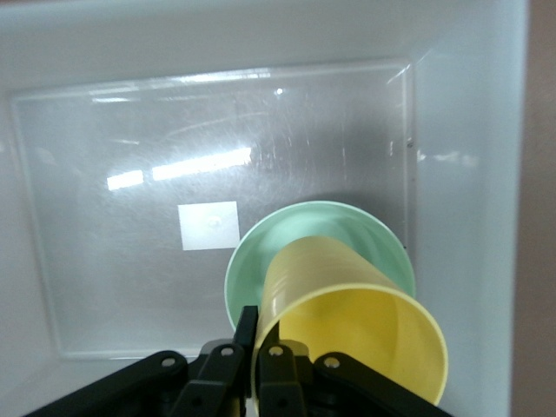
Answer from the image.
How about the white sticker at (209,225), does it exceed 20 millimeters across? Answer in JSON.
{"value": true}

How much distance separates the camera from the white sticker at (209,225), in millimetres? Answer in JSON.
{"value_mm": 257}

